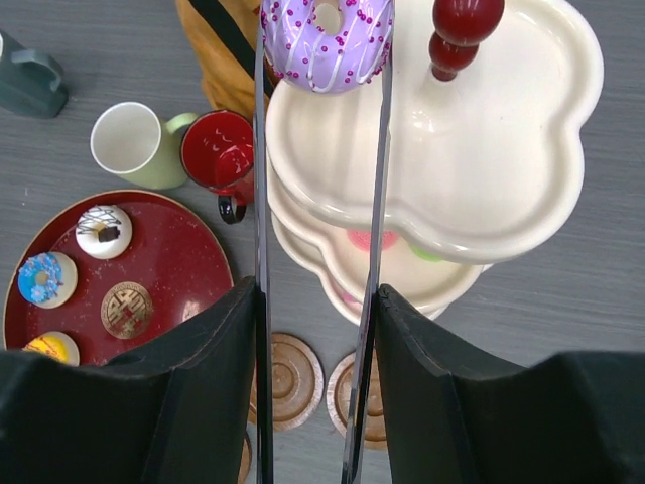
Query: So that the arms' paths don't cross, which object should the left-hand arm in the image handle, the red mug or the white donut at (104, 229)?
Result: the white donut
Query: Is it wrong to say that the white donut at (104, 229) sits right of the red mug from the camera's point of view?
Result: yes
Query: Treating the image as a 2D array with row 0 at the bottom, is the red mug in a higher-numbered row than the blue donut at (36, 292)?
Result: yes
Query: If air were blown at the blue donut at (36, 292) from the outside inward toward the photo's middle, which way would the blue donut at (36, 292) be pushed, left or right?
Result: right
